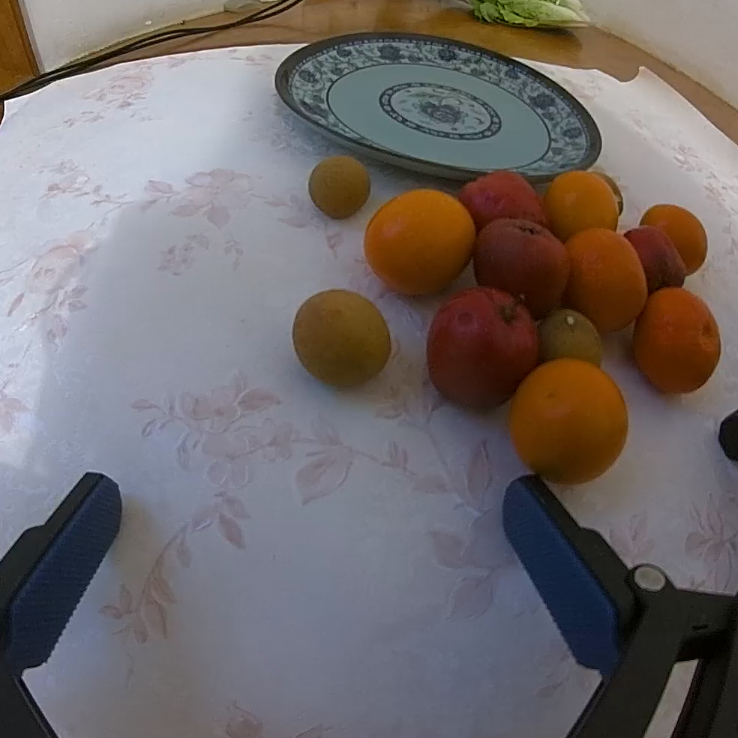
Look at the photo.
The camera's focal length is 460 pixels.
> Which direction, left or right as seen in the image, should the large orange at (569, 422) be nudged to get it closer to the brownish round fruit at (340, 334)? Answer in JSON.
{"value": "left"}
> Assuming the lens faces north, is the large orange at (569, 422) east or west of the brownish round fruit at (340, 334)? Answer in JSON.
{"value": "east"}
